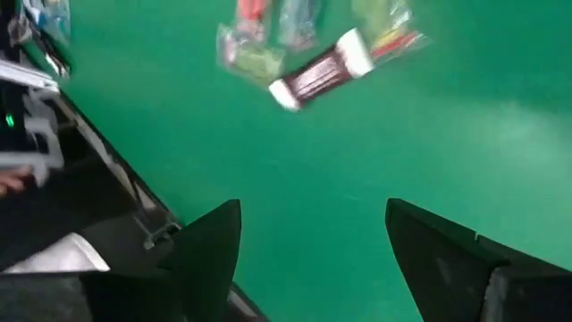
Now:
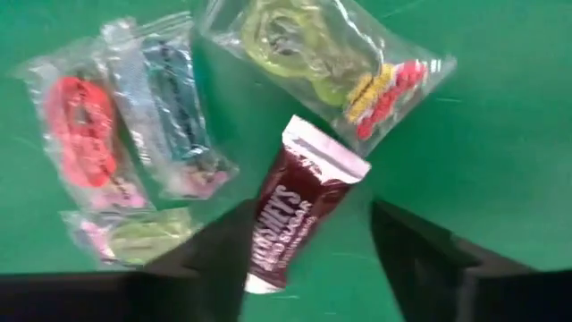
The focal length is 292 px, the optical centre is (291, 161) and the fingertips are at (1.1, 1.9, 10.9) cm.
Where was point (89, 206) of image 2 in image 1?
[236, 27]
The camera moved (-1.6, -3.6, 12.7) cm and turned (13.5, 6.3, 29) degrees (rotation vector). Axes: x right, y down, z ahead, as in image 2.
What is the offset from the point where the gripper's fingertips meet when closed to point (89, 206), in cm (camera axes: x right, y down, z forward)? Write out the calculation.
In image 1: (236, 27)
Lens distortion: small
Without the rotation = (236, 27) rotated by (-13.5, -6.3, -29) degrees = (167, 146)
Disparity in x = 167 − 89 = 78 px
Pixels from centre = 167 − 291 = -124 px
Depth = (focal length × move right − pixels from centre × move ahead) ÷ disparity = (292 × (-1.6) − (-124) × 12.7) ÷ 78 = (-467.2 − (-1574.8)) ÷ 78 = 1107.6 ÷ 78 = 14.2 cm
Right of the camera = (x − centre x) × depth ÷ focal length = (89 − 291) × 14.2 ÷ 292 = -9.8 cm
Down from the camera = (y − centre y) × depth ÷ focal length = (206 − 161) × 14.2 ÷ 292 = 2.2 cm
Offset = (right, down, depth) − fingertips = (-9.8, 2.2, 14.2) − (1.1, 1.9, 10.9) = (-10.9, 0.3, 3.3) cm
Between the fingers? no
